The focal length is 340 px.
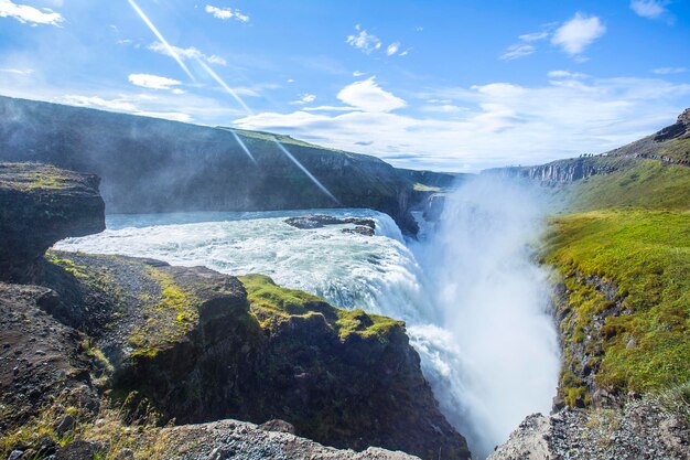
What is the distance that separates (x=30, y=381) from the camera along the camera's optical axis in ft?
27.5

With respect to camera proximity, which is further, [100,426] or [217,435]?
[217,435]

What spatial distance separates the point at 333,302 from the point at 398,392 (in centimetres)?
1231

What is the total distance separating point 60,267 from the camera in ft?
58.9

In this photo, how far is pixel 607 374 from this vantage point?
23.2 m

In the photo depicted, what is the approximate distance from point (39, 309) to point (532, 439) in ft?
58.2

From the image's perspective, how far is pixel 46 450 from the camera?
623 cm

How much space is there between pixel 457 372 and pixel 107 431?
1354 inches

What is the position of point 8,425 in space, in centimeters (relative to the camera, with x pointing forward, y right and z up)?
(693, -678, -393)

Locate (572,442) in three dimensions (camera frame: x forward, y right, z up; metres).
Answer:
(10.84, 7.18, -6.71)

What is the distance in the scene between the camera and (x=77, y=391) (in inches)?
336

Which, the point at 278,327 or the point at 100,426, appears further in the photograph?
the point at 278,327

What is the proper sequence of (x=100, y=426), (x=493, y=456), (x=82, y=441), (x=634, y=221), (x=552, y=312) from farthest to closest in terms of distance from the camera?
1. (x=634, y=221)
2. (x=552, y=312)
3. (x=493, y=456)
4. (x=100, y=426)
5. (x=82, y=441)

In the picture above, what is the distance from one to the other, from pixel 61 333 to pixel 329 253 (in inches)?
1674

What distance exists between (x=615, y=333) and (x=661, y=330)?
328 cm

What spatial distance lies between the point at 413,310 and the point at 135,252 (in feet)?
129

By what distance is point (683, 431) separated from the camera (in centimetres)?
938

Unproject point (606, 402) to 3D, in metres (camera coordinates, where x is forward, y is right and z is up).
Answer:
(21.53, 16.39, -10.77)

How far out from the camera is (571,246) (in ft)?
180

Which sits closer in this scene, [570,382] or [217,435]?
[217,435]

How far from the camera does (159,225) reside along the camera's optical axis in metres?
79.2

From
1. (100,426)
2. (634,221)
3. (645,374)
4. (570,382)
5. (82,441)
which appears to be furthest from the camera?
(634,221)

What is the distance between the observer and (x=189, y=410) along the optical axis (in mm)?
16062
